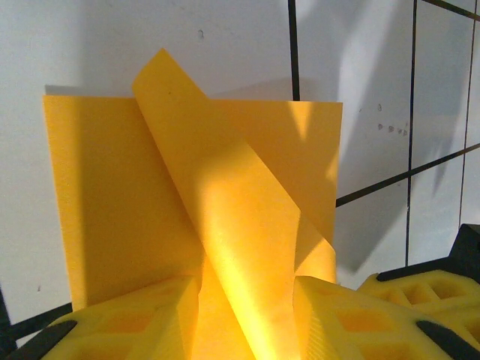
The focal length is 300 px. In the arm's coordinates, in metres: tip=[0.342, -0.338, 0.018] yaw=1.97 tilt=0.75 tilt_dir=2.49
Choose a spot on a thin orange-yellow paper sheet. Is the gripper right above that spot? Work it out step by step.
Thin orange-yellow paper sheet: pixel (235, 210)
Spot straight below the gripper: (243, 289)
Offset right in the image ≈ -0.005 m
Offset up in the image ≈ 0.027 m
Image right, in the arm's axes = (cos(yaw), sin(yaw)) = (cos(1.97), sin(1.97)) = (-0.389, 0.921)
Image up, in the arm's axes = (-sin(yaw), cos(yaw)) = (-0.921, -0.389)
Move = offset right × image right + offset up × image up = -0.005 × (-0.389, 0.921) + 0.027 × (-0.921, -0.389) = (-0.023, -0.015) m
New position = tip + move = (0.342, -0.338) + (-0.023, -0.015) = (0.319, -0.353) m
Length of the move = √((-0.023)² + (-0.015)²) = 0.027 m
Lined up (within 0.02 m)? 0.027 ≥ 0.02, so no
